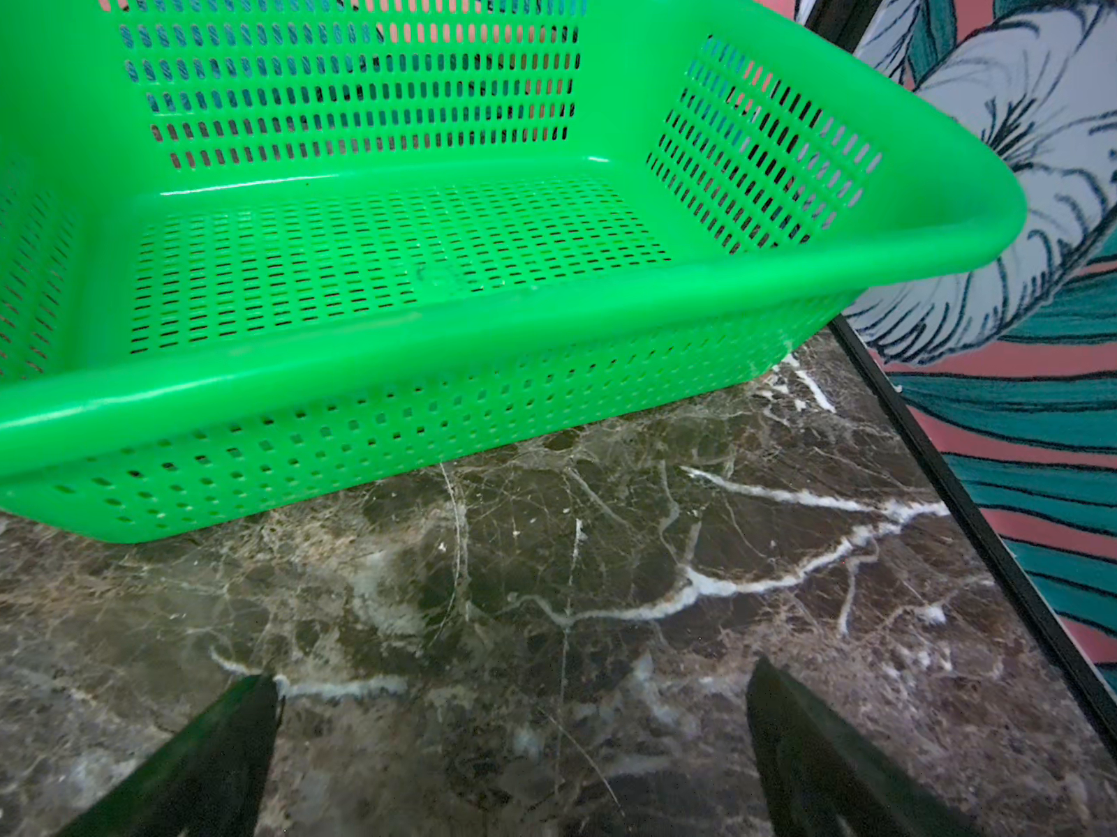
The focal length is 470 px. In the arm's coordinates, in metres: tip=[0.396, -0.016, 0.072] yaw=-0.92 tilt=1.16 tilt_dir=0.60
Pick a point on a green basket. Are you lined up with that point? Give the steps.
Green basket: at (253, 254)
Spot straight below the gripper: (485, 743)
Gap right in the picture ≈ -0.127 m
Gap up in the picture ≈ 0.192 m
Picture right, in the arm's axes = (cos(yaw), sin(yaw)) = (cos(-0.92), sin(-0.92)) = (0.606, -0.796)
Picture up, in the arm's axes = (-sin(yaw), cos(yaw)) = (0.796, 0.606)
Move = gap right × picture right + gap up × picture up = -0.127 × (0.606, -0.796) + 0.192 × (0.796, 0.606) = (0.076, 0.217) m
Goal = tip + move = (0.396, -0.016) + (0.076, 0.217) = (0.472, 0.201) m
Length of the move = √(0.076² + 0.217²) = 0.230 m
Lined up (within 0.02 m)? 0.230 ≥ 0.02, so no
